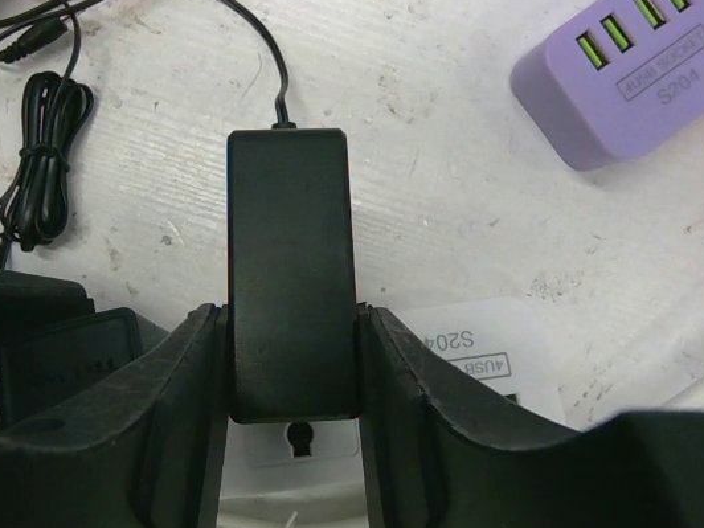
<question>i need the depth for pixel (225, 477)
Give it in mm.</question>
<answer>206 mm.</answer>
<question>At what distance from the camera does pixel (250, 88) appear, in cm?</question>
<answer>21.2 cm.</answer>
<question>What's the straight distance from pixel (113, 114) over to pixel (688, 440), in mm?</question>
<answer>217 mm.</answer>
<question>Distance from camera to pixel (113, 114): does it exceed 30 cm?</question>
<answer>No.</answer>
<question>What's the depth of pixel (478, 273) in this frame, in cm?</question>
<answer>21.4 cm.</answer>
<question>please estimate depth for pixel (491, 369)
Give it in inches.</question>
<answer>8.4 in.</answer>
